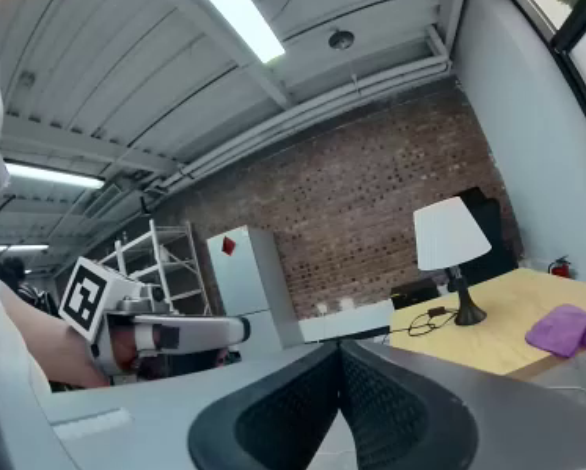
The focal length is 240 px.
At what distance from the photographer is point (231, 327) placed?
213 mm

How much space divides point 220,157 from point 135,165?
1.093 m

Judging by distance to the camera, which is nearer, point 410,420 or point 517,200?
point 410,420

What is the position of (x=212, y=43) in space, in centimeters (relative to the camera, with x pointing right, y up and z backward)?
(-71.8, 153.7, -161.7)

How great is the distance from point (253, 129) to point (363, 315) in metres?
2.361

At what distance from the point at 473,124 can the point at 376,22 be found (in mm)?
1460

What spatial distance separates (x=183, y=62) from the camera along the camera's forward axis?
1.728 meters

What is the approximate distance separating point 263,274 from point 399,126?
6.987ft

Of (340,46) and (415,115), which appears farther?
(415,115)

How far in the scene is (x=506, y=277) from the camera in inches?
27.92

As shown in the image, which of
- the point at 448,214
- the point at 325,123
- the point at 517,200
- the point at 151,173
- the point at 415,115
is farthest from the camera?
the point at 151,173

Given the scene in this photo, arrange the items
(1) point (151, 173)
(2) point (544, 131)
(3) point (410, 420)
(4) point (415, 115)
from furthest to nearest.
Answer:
(1) point (151, 173)
(4) point (415, 115)
(2) point (544, 131)
(3) point (410, 420)

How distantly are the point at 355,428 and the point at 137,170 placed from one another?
3.987 meters

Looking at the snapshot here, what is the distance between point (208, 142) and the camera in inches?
123.08

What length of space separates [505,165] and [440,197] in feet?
2.433

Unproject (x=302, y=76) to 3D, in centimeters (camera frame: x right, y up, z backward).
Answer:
(4.7, 169.8, -226.6)

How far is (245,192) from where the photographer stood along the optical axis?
3.040 meters

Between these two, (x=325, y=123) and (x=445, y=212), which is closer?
(x=445, y=212)

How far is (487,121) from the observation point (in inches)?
68.00

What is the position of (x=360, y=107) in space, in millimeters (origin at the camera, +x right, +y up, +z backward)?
(735, 1468, -2434)

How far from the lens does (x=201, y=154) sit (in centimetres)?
325.7

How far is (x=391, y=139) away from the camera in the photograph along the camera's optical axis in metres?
2.300

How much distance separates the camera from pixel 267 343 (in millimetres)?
2263
